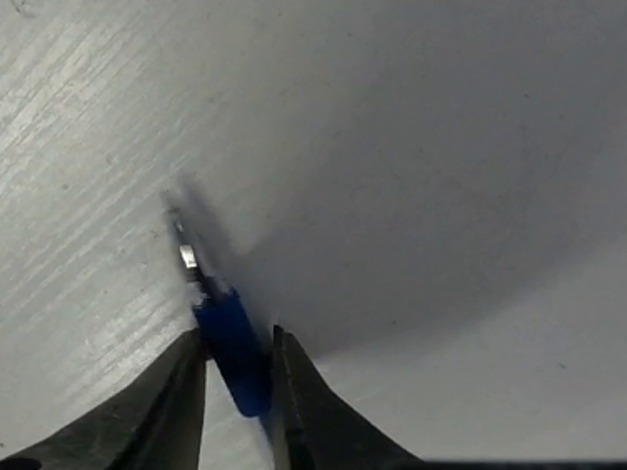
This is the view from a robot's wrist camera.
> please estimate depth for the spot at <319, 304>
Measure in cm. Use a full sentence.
The spot at <319, 304> has a depth from the camera of 14.5 centimetres.
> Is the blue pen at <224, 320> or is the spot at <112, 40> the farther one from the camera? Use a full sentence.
Of the blue pen at <224, 320> and the spot at <112, 40>, the one with the larger depth is the blue pen at <224, 320>.
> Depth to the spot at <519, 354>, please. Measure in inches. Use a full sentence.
In this image, the depth of the spot at <519, 354> is roughly 5.9 inches.
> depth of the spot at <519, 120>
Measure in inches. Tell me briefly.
The spot at <519, 120> is at a depth of 5.0 inches.
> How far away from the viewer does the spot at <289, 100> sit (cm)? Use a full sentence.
Seen from the camera, the spot at <289, 100> lies at a depth of 12.6 centimetres.
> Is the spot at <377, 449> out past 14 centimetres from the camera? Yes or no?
no
